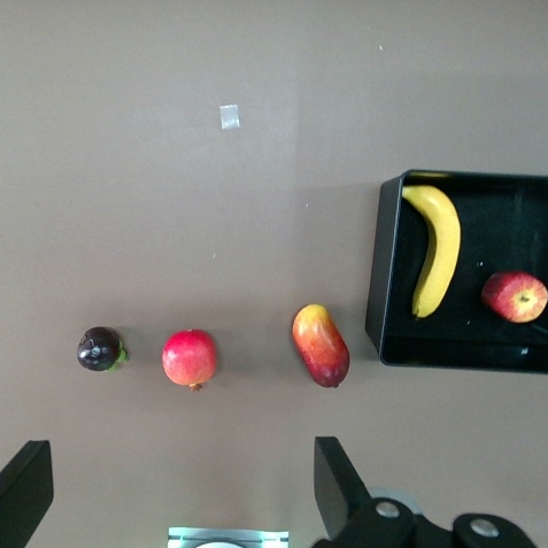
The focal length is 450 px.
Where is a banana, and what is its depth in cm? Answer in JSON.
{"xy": [429, 200], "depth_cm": 57.9}
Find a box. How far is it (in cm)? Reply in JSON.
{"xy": [517, 218], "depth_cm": 61.0}
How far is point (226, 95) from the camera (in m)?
0.596
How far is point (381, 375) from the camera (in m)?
0.660
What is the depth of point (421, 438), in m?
0.675
